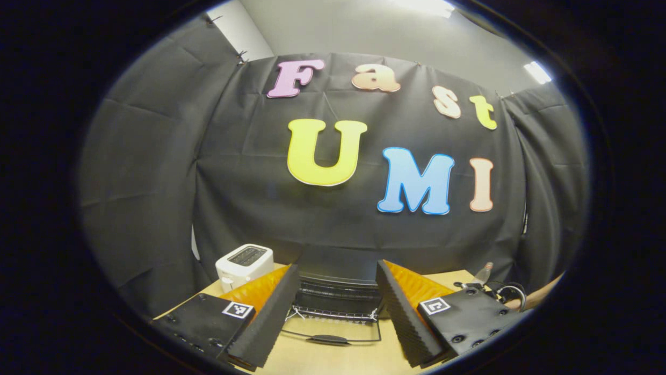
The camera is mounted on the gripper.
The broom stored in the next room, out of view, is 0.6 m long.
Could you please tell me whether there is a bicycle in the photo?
No, there is no bicycle in the photo.
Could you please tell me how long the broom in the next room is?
0.6 m.
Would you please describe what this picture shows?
A fisheye view shows two gripper jaws over a wooden table with a white appliance and a dark rack, in front of a black cloth backdrop with colorful letters on it.
How far away does the point at (337, 295) sit from the point where this was shot?
About 0.44 metres
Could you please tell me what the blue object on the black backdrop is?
A letter M.
